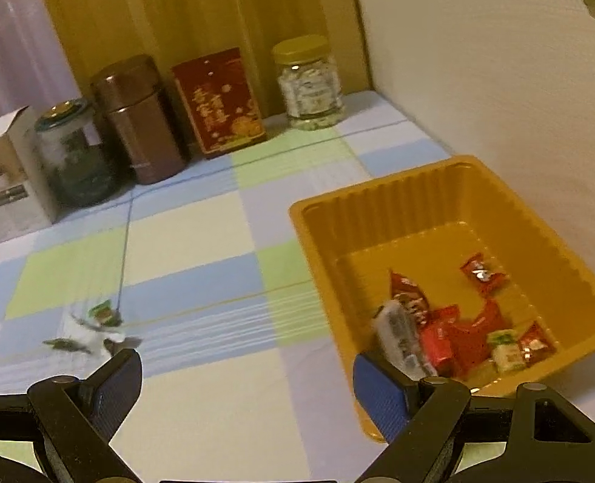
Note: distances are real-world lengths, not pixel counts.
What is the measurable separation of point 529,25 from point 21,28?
158.2 cm

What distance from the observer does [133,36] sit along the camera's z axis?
66.3cm

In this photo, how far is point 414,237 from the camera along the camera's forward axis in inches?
19.00

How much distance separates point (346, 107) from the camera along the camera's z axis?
2.547 feet

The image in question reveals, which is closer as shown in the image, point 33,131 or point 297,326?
point 297,326

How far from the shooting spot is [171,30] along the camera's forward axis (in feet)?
2.21

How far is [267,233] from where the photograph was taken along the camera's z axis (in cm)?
54.6

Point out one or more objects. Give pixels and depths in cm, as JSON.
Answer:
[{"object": "tray", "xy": [370, 194], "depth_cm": 46.2}, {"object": "packets", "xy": [94, 330], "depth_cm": 46.6}]

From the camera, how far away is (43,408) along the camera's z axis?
0.240 feet

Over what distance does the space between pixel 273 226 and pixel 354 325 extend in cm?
22.3

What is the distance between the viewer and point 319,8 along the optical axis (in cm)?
71.4

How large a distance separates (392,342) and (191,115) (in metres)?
0.49

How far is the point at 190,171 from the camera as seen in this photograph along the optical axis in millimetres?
711

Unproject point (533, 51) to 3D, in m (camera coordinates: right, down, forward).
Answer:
(0.223, -0.174, 0.355)

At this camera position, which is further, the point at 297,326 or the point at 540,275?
the point at 297,326

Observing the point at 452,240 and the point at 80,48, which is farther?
the point at 80,48

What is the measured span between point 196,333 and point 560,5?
0.45 meters

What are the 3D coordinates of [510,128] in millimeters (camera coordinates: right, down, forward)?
(232, -121, 442)
